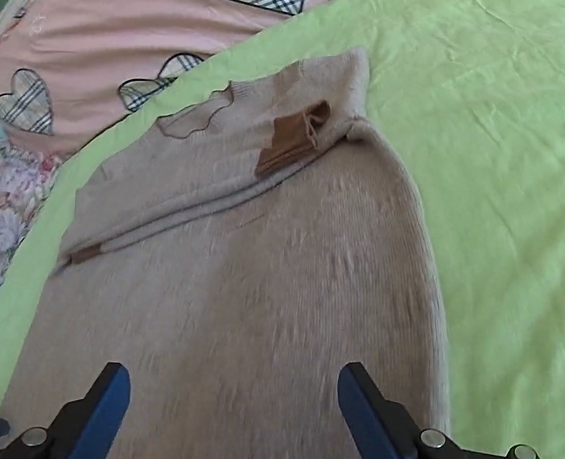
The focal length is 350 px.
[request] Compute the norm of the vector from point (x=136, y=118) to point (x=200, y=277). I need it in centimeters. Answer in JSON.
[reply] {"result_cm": 49.9}
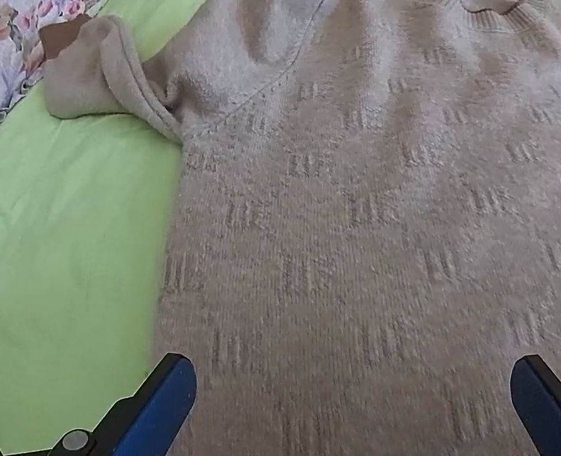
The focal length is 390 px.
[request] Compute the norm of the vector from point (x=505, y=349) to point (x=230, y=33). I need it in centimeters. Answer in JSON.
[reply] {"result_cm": 28.8}
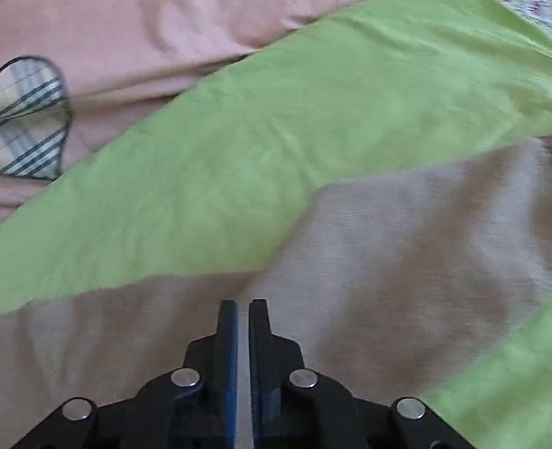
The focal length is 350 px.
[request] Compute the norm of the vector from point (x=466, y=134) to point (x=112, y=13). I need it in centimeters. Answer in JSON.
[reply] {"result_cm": 39.6}
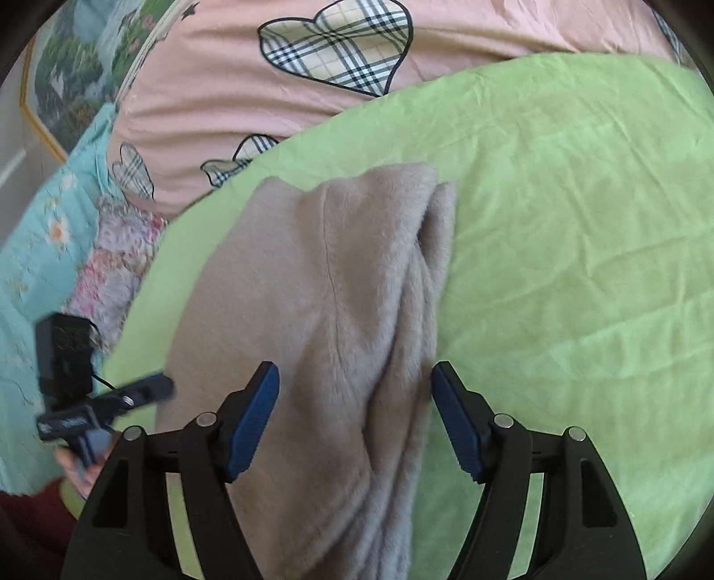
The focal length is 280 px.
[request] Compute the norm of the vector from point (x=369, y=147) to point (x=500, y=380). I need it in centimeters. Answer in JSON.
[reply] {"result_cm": 28.1}
